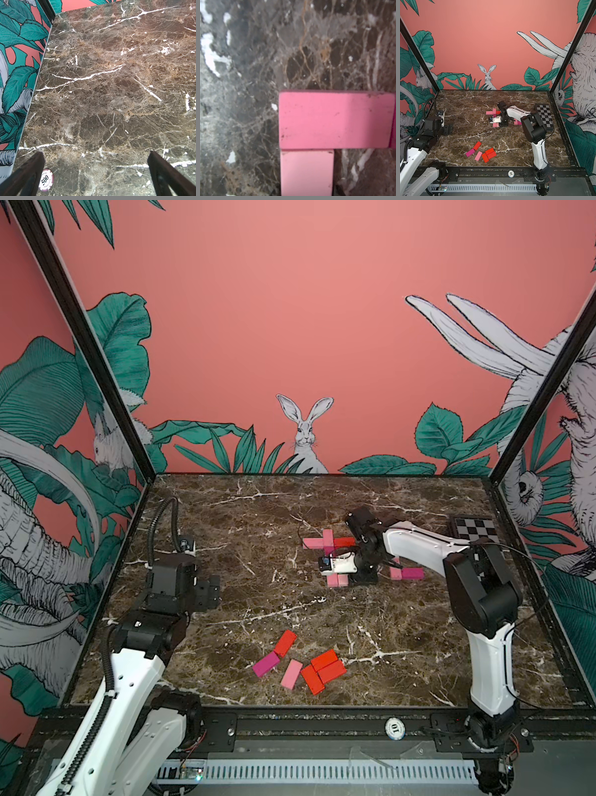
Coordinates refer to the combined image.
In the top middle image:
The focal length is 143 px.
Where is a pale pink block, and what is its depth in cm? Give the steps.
Pixel: (307, 169)
Edges: (281, 192), (331, 192)
Apparent size = 331 - 281 = 50 px
Actual size ≈ 2.9 cm
Distance = focal length * actual size / apparent size = 143 * 2.9 / 50 = 8.3 cm
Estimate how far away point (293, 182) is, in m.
0.081
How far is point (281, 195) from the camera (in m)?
0.084
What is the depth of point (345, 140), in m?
0.077
